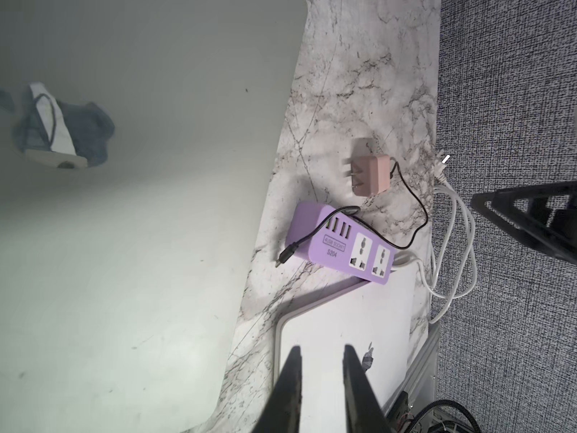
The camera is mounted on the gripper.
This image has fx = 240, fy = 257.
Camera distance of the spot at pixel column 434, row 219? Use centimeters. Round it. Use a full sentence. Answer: In camera coordinates, the spot at pixel column 434, row 219 has a depth of 47 centimeters.
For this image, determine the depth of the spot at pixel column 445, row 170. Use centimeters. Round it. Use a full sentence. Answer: The camera is separated from the spot at pixel column 445, row 170 by 48 centimeters.
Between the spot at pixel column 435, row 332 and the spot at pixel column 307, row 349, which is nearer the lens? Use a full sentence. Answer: Between the spot at pixel column 307, row 349 and the spot at pixel column 435, row 332, the one closer to the camera is the spot at pixel column 307, row 349.
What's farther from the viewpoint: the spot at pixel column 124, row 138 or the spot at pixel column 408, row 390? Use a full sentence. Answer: Of the spot at pixel column 124, row 138 and the spot at pixel column 408, row 390, the camera is farther from the spot at pixel column 408, row 390.
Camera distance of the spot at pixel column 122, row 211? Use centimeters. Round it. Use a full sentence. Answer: Relative to the camera, the spot at pixel column 122, row 211 sits at a depth of 13 centimeters.
